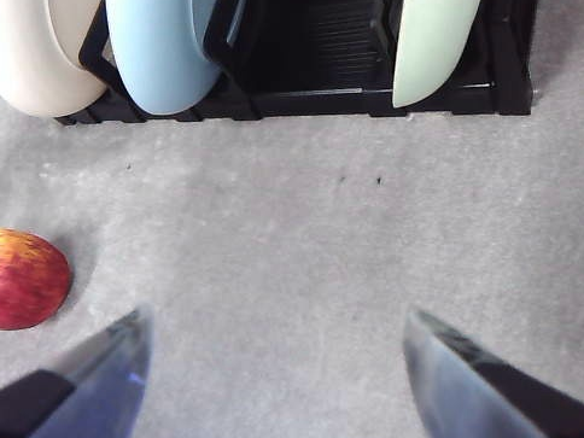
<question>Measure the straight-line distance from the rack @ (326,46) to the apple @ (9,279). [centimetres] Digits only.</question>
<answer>27.2</answer>
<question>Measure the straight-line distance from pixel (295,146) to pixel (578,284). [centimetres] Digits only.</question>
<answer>18.8</answer>
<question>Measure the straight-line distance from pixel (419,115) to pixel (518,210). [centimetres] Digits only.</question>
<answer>8.6</answer>
